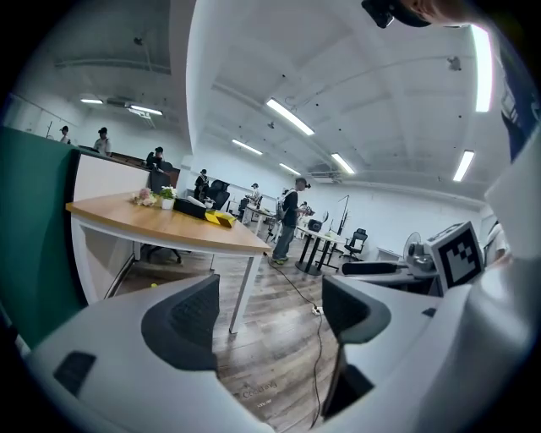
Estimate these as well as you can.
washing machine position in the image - no washing machine in this image
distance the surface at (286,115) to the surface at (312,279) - 3.08 meters
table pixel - (168,226)
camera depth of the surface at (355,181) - 4.55 meters
